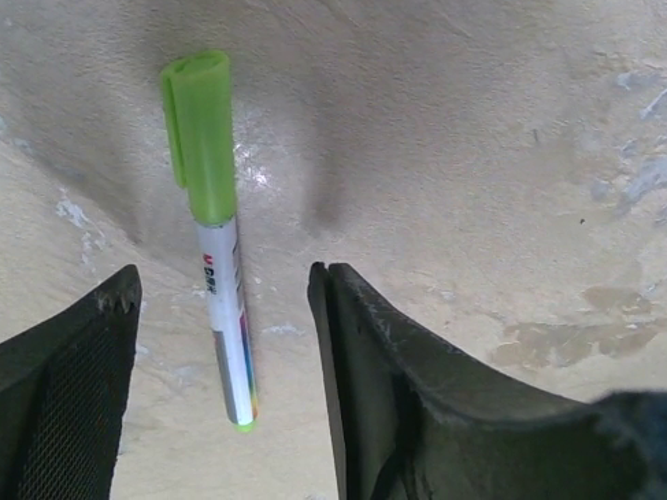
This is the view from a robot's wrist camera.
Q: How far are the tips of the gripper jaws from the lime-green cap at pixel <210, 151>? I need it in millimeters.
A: Estimated at 36 millimeters.
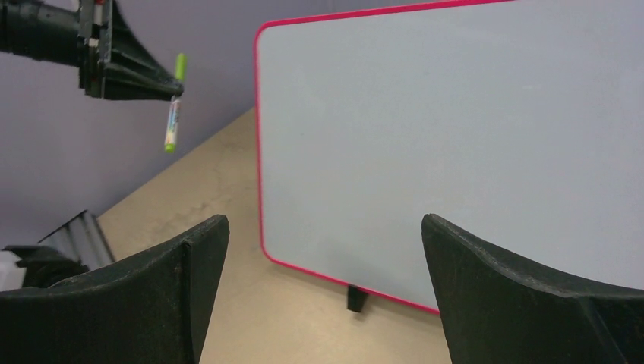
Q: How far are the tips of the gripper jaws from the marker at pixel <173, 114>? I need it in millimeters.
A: Estimated at 303 millimeters.
